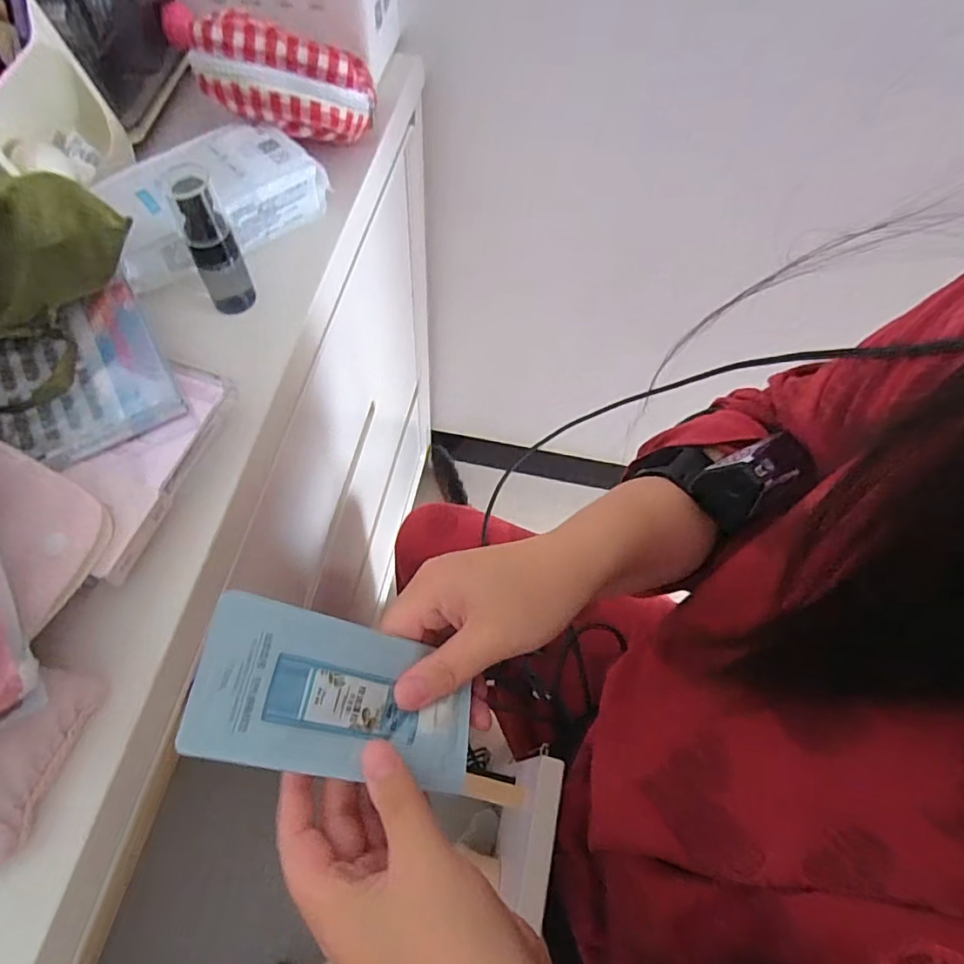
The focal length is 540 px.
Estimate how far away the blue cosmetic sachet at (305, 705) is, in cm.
25.0
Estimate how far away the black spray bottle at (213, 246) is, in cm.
38.3
